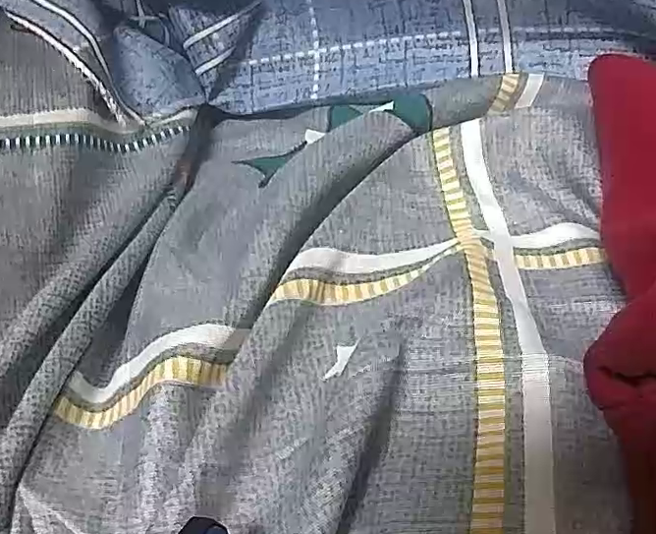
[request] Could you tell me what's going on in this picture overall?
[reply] The view is filled with rumpled grey fabric patterned with white and yellow bands and a few star-like and dark green shapes. A blue patterned fabric with white lines lies along the top, and something red and soft-looking is at the right edge. A small dark object just peeks in at the bottom.
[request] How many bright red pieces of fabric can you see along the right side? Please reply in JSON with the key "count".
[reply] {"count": 1}
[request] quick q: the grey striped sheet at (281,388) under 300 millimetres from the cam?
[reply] Yes.
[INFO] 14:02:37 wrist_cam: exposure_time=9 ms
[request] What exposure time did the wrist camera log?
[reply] The wrist camera logged an exposure time of 9 ms.
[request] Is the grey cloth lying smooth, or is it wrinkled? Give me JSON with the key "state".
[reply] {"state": "wrinkled"}
